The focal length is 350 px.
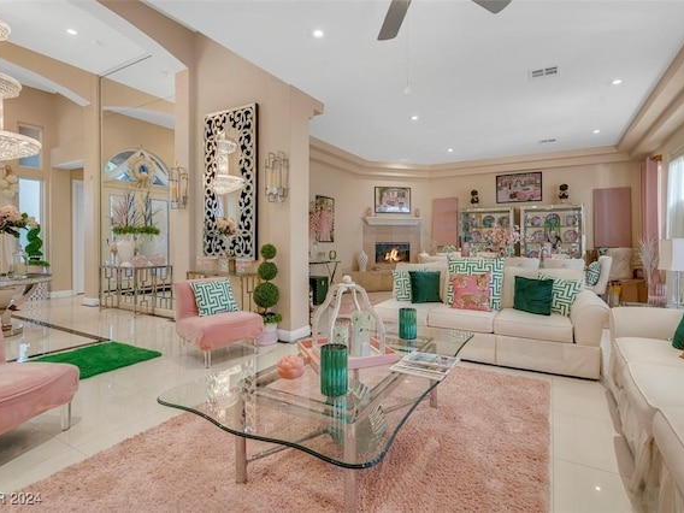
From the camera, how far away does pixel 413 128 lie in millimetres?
5845

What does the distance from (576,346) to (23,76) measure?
28.1 ft

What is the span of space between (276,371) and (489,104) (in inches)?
177

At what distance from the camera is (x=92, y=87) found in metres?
6.13

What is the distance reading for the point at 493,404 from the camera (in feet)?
8.12

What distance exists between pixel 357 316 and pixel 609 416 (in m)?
1.89

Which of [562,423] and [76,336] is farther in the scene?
[76,336]

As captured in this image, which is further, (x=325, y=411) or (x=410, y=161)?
(x=410, y=161)

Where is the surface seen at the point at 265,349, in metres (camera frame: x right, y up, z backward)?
(-0.85, -1.04, -4.00)

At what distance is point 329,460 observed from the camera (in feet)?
4.30

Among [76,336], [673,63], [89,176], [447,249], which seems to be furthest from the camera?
[447,249]

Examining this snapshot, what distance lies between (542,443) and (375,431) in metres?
1.09

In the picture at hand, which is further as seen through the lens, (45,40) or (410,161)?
(410,161)

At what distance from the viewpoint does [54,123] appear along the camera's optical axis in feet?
23.5

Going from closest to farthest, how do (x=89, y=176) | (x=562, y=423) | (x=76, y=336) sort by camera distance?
(x=562, y=423) < (x=76, y=336) < (x=89, y=176)

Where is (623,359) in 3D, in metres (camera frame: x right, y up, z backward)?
(1.74, -0.63, -2.09)

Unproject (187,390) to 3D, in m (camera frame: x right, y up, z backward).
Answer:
(-0.79, -0.69, -1.86)

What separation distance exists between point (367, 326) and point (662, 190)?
6.17m

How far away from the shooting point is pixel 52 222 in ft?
23.5

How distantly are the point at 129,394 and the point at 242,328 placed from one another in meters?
1.04

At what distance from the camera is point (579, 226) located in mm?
6878

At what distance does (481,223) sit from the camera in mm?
8020

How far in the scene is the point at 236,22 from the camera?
10.2ft
